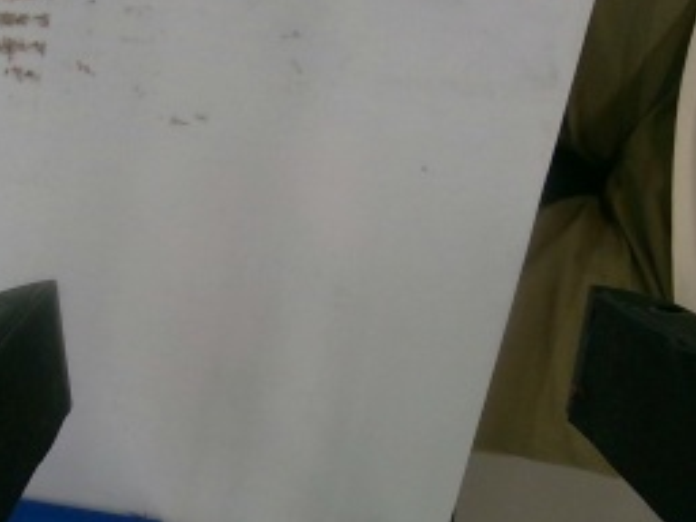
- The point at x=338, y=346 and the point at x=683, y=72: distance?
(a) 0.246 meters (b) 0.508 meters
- a
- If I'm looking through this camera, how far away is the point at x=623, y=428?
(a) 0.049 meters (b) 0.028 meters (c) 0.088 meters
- c
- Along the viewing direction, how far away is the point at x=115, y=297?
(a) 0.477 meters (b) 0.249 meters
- b
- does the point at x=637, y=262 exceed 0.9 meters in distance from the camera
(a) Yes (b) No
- b
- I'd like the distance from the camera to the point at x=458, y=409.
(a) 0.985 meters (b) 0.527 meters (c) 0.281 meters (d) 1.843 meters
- c
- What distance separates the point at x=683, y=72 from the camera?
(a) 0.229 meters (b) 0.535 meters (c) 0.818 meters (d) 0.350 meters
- d
